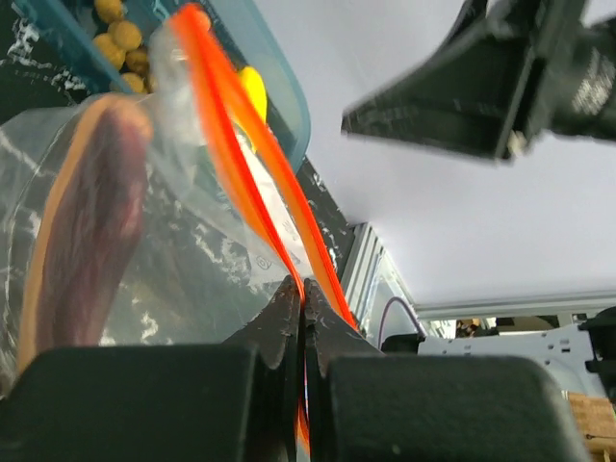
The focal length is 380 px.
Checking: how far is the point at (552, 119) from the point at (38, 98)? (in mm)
383 mm
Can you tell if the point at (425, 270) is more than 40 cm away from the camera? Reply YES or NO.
YES
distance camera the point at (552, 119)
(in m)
0.206 m
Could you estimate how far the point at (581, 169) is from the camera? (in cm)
58.3 cm
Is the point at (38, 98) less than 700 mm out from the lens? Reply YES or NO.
YES
